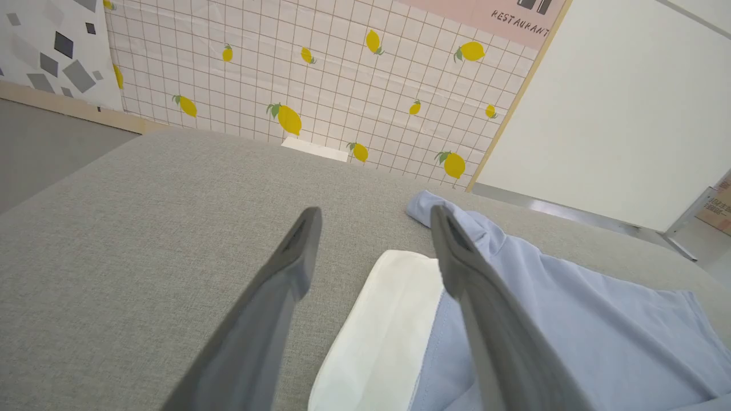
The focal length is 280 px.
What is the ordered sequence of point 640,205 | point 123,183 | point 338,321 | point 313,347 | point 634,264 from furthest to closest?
point 640,205 > point 634,264 > point 123,183 > point 338,321 > point 313,347

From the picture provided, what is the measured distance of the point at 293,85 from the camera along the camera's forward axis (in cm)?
86.5

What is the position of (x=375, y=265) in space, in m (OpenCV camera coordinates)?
(0.011, 0.066, 0.262)

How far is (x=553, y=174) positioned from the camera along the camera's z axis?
3.873ft

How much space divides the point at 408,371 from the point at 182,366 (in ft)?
0.50

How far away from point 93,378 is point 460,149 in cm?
97.5

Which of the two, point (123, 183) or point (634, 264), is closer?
point (123, 183)

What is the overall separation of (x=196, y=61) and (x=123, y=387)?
93.8 centimetres

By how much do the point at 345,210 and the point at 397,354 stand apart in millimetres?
176

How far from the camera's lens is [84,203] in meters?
0.27

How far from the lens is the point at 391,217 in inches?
13.88

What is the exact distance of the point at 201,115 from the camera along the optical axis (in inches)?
36.94

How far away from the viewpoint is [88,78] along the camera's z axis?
88.4 centimetres

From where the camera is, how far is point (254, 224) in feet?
0.94

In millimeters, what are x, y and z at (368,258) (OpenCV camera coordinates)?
(4, 65, 284)

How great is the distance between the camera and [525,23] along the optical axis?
742 millimetres

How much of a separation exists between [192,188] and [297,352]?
0.735 ft

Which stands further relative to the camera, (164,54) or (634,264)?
(164,54)

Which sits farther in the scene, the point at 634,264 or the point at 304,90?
the point at 304,90

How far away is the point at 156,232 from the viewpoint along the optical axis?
0.25 meters

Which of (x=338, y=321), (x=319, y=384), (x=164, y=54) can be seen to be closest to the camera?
(x=319, y=384)

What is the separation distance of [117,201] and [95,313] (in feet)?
0.44

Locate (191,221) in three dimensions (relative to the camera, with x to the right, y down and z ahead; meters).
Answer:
(-0.171, 0.026, 0.273)
